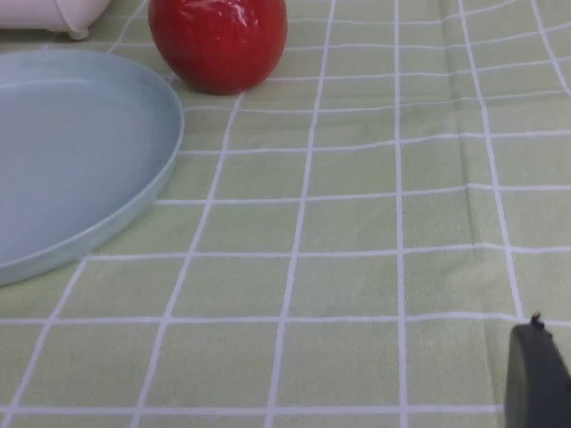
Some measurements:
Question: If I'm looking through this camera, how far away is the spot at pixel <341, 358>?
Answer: Roughly 246 mm.

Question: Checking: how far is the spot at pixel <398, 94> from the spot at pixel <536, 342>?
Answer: Roughly 297 mm.

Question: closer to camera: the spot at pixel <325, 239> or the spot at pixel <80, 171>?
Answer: The spot at pixel <325, 239>.

